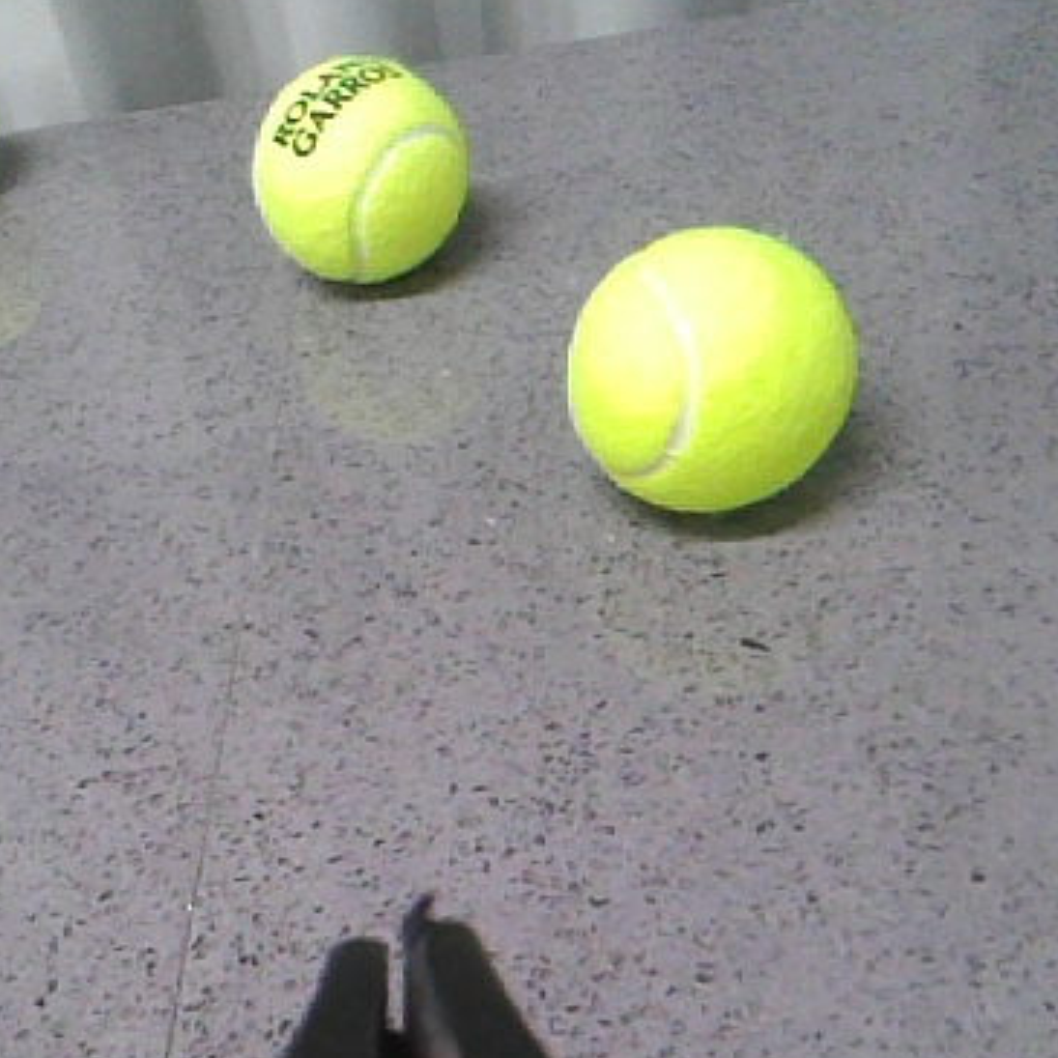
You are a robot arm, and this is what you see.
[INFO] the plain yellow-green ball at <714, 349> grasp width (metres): 0.065
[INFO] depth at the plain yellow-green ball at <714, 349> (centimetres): 31.7
